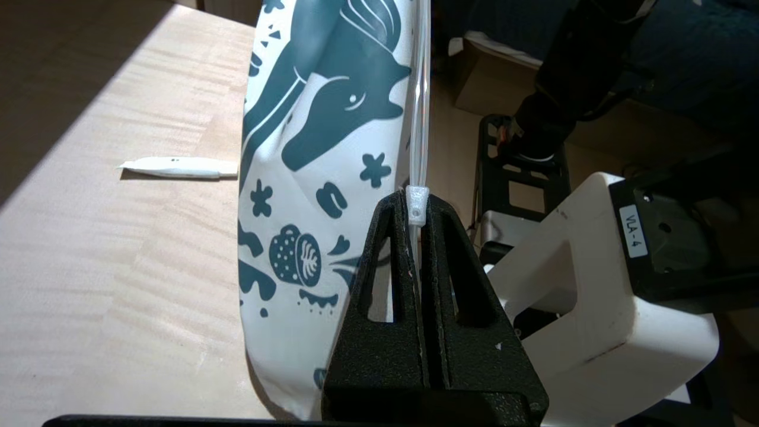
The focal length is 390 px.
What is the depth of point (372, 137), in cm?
13.7
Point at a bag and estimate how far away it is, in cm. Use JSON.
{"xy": [309, 178], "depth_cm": 14.5}
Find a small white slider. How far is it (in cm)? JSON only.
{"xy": [418, 205], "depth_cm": 11.4}
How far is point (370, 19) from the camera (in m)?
0.139
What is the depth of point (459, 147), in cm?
147.4
